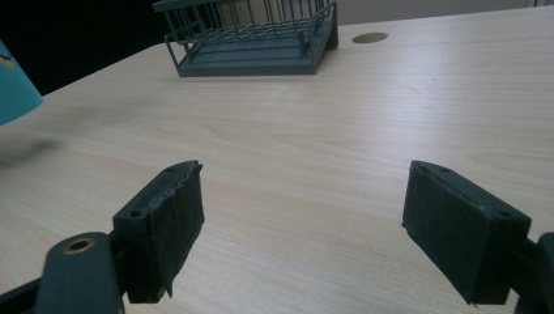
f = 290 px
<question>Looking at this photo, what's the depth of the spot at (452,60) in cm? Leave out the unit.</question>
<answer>30.8</answer>
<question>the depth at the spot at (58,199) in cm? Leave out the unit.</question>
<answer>24.2</answer>
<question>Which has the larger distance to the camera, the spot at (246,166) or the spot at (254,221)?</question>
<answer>spot at (246,166)</answer>
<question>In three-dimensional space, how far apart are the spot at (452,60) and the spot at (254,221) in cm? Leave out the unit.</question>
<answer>28.4</answer>
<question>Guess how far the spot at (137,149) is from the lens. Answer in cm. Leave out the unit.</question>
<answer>28.4</answer>
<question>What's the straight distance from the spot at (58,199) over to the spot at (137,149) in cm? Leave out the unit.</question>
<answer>7.8</answer>
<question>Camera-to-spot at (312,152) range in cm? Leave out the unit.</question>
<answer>22.6</answer>
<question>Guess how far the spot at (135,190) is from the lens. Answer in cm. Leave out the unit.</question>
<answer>23.2</answer>
